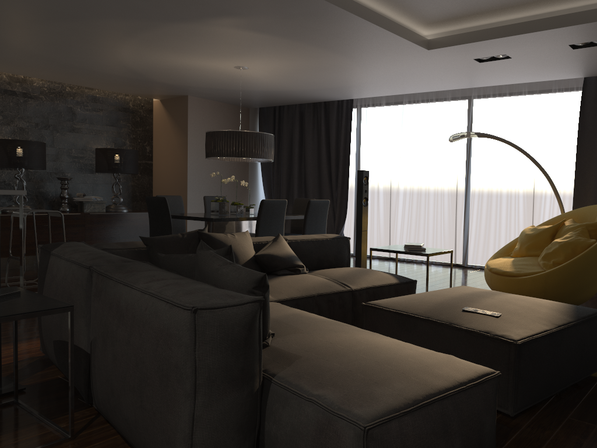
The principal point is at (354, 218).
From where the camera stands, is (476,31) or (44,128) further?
(44,128)

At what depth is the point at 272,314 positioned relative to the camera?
2.59 metres

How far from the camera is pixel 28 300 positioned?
2.17 m

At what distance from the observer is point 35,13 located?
14.2ft

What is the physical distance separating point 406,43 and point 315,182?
4.09 meters

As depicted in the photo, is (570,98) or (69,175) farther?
(69,175)

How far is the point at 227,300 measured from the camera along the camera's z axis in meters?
1.72

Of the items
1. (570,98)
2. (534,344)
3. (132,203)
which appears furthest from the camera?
(132,203)

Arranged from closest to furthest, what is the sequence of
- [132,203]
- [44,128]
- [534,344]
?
1. [534,344]
2. [44,128]
3. [132,203]

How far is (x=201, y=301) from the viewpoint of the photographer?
1669 mm

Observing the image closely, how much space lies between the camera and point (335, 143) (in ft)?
27.6

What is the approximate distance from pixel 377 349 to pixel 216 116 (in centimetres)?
713

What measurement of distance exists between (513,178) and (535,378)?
5.01 meters

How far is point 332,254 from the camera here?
440 centimetres

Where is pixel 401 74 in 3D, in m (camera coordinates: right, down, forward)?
(0.57, -1.75, 6.24)

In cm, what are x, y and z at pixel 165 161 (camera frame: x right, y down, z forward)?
(-309, -93, 836)

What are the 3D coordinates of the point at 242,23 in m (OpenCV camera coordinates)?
(-0.98, -1.70, 4.45)

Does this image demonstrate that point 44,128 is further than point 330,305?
Yes

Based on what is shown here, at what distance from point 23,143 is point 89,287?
17.0 ft

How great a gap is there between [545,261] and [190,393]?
3.70m

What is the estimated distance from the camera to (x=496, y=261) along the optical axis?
17.1 ft

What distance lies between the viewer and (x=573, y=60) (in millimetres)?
5394

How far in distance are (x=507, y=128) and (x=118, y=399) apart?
249 inches
